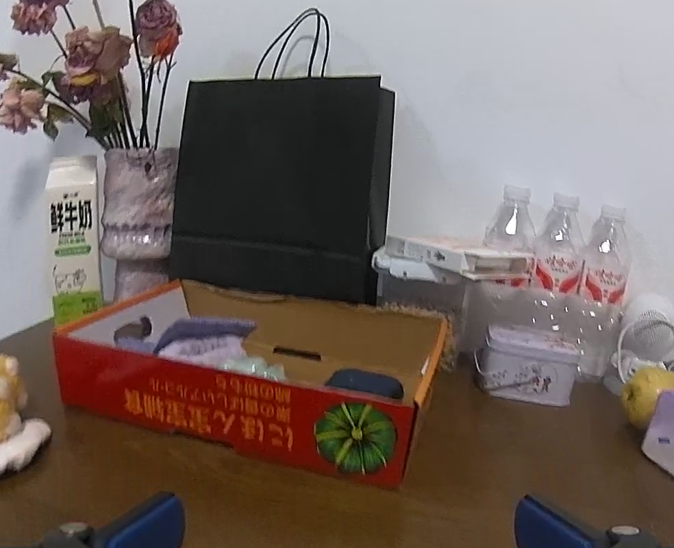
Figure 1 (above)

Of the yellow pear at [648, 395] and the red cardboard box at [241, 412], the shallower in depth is the red cardboard box.
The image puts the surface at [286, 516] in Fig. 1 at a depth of 30 cm.
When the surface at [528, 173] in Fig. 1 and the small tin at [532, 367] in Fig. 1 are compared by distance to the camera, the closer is the small tin at [532, 367] in Fig. 1.
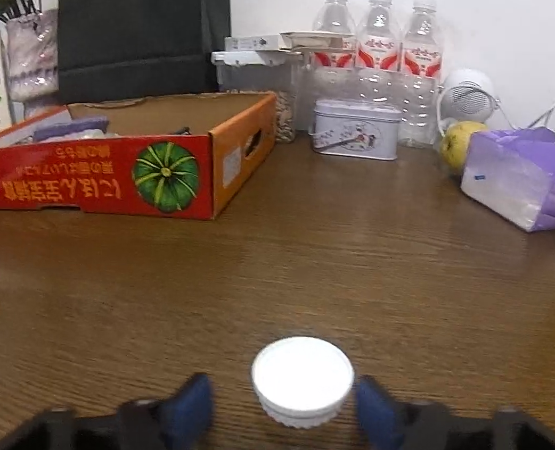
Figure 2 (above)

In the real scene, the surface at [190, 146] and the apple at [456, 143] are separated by 29 cm, point to point.
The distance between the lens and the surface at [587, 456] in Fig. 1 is 39 cm.
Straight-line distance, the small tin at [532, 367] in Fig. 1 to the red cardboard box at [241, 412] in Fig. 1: 31 cm.
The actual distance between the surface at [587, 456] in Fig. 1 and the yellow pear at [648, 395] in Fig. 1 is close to 10 cm.
